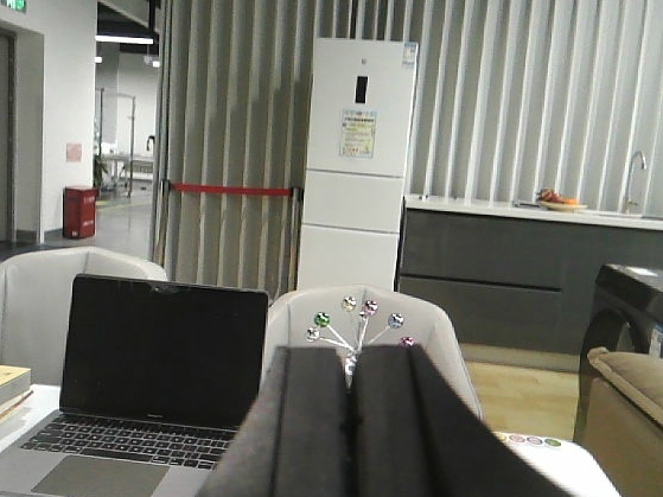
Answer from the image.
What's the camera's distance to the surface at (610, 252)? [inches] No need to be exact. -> 134 in.
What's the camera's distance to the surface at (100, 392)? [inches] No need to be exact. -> 35 in.
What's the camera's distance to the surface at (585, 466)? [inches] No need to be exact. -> 34 in.
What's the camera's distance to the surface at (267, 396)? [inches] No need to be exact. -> 4 in.
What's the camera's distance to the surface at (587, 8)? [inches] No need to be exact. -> 146 in.
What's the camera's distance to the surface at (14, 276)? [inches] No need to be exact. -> 50 in.
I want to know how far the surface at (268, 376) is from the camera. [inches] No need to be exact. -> 4 in.
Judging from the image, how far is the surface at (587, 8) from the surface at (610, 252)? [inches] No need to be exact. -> 62 in.
